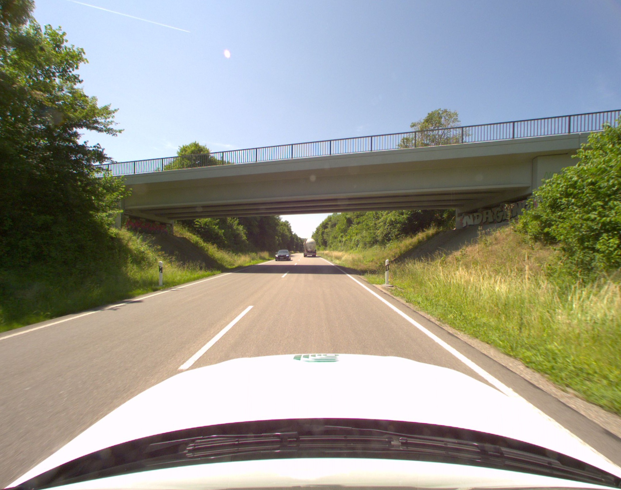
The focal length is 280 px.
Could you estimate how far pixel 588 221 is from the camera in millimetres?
7766

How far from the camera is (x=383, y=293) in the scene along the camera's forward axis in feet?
31.1

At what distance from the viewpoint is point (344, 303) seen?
782 centimetres

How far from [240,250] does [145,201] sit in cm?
2231

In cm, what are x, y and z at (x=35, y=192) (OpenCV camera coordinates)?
(-1156, -216, 1193)

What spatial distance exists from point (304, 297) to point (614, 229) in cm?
876

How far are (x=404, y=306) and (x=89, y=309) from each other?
8.17 metres

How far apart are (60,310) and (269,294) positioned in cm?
535

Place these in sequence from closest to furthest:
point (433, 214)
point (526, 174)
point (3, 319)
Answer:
point (3, 319) < point (526, 174) < point (433, 214)

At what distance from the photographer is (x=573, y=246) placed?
854cm

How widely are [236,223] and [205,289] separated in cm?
3932

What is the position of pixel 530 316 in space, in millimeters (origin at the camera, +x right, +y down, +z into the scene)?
(4575, 1464, 5812)

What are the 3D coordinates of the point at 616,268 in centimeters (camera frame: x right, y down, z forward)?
(777, 59, 709)

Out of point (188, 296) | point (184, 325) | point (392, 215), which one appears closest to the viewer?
point (184, 325)

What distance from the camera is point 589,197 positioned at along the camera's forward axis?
8.01 m

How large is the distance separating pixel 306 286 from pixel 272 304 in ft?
12.9

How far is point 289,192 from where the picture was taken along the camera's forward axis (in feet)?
64.1

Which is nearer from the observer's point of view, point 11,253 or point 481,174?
point 11,253

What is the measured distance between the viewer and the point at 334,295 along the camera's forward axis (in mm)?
9214

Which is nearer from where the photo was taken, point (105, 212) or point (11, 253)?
point (11, 253)

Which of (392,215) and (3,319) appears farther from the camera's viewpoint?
(392,215)

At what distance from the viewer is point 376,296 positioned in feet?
28.9

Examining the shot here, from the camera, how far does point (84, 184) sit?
14091 millimetres
